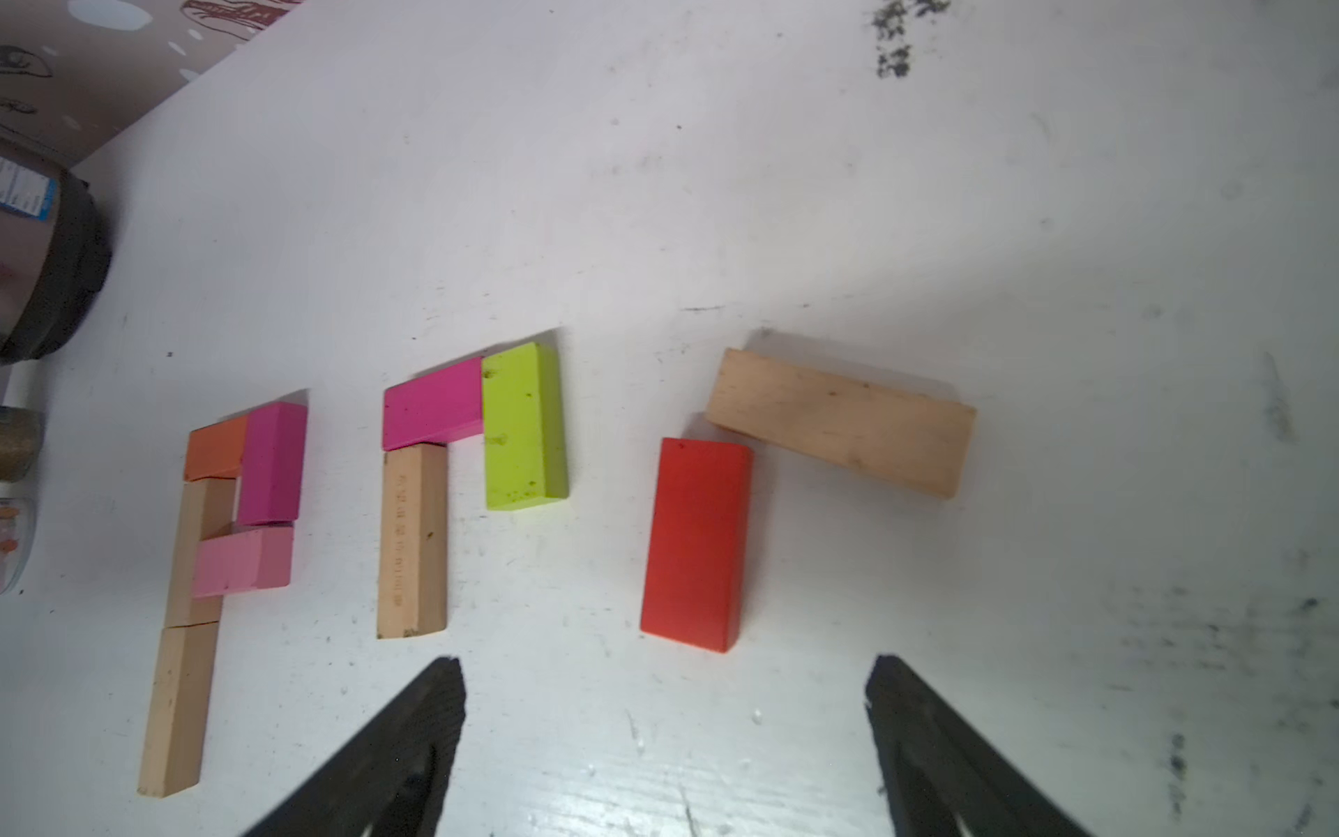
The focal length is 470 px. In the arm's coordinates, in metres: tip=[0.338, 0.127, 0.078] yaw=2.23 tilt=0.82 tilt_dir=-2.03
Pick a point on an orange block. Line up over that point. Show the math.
Orange block: at (216, 443)
Going straight down, the gripper lands at: (752, 631)
Error right in the picture ≈ -0.307 m
Error up in the picture ≈ 0.076 m
Picture right, in the arm's axes = (cos(yaw), sin(yaw)) = (cos(2.23), sin(2.23)) = (-0.612, 0.790)
Picture up, in the arm's axes = (-sin(yaw), cos(yaw)) = (-0.790, -0.612)
Move = error right × picture right + error up × picture up = -0.307 × (-0.612, 0.790) + 0.076 × (-0.790, -0.612) = (0.128, -0.289) m
New position = tip + move = (0.338, 0.127) + (0.128, -0.289) = (0.466, -0.162) m
Distance to move = √(0.128² + (-0.289)²) = 0.316 m
Already lined up (within 0.02 m)? 0.316 ≥ 0.02, so no
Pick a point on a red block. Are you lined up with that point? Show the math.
Red block: at (699, 527)
Going straight down, the gripper lands at: (752, 631)
Error right in the picture ≈ -0.013 m
Error up in the picture ≈ 0.031 m
Picture right, in the arm's axes = (cos(yaw), sin(yaw)) = (cos(2.23), sin(2.23)) = (-0.612, 0.790)
Picture up, in the arm's axes = (-sin(yaw), cos(yaw)) = (-0.790, -0.612)
Move = error right × picture right + error up × picture up = -0.013 × (-0.612, 0.790) + 0.031 × (-0.790, -0.612) = (-0.017, -0.029) m
New position = tip + move = (0.338, 0.127) + (-0.017, -0.029) = (0.321, 0.098) m
Distance to move = √((-0.017)² + (-0.029)²) = 0.034 m
Lined up (within 0.02 m)? 0.034 ≥ 0.02, so no
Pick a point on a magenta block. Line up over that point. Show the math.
Magenta block: at (434, 405)
Going straight down, the gripper lands at: (752, 631)
Error right in the picture ≈ -0.135 m
Error up in the picture ≈ 0.081 m
Picture right, in the arm's axes = (cos(yaw), sin(yaw)) = (cos(2.23), sin(2.23)) = (-0.612, 0.790)
Picture up, in the arm's axes = (-sin(yaw), cos(yaw)) = (-0.790, -0.612)
Move = error right × picture right + error up × picture up = -0.135 × (-0.612, 0.790) + 0.081 × (-0.790, -0.612) = (0.019, -0.156) m
New position = tip + move = (0.338, 0.127) + (0.019, -0.156) = (0.357, -0.029) m
Distance to move = √(0.019² + (-0.156)²) = 0.157 m
Already lined up (within 0.02 m)? 0.157 ≥ 0.02, so no
